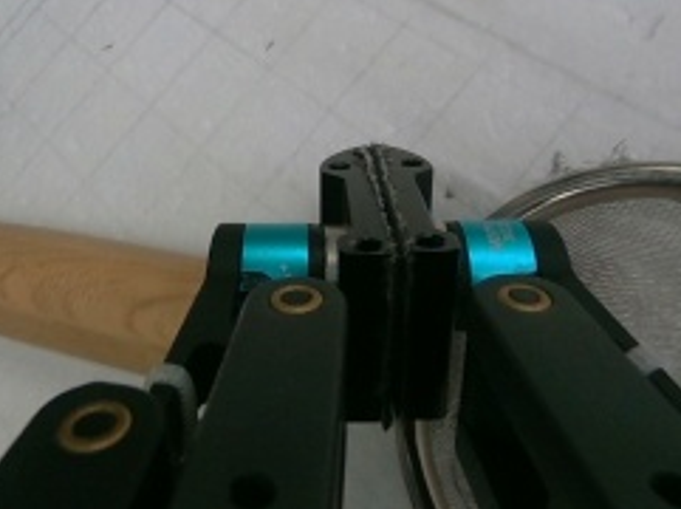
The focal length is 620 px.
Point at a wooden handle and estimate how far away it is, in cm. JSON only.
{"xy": [89, 298], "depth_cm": 11.5}
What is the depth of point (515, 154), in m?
0.11
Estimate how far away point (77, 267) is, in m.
0.13
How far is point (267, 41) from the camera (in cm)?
14.1
